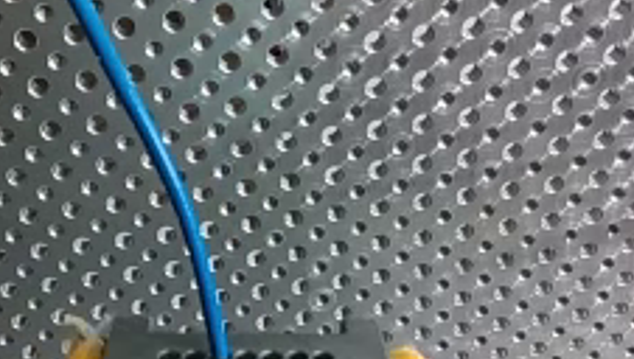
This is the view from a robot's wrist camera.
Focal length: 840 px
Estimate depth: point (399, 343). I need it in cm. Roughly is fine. 44 centimeters
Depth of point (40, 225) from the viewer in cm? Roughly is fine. 38 centimeters
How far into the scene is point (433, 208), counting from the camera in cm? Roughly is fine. 40 centimeters
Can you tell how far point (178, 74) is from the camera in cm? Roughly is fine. 35 centimeters
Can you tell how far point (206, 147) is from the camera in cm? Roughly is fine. 37 centimeters
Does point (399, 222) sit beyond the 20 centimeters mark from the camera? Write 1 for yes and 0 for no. 1
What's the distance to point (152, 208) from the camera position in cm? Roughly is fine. 38 centimeters
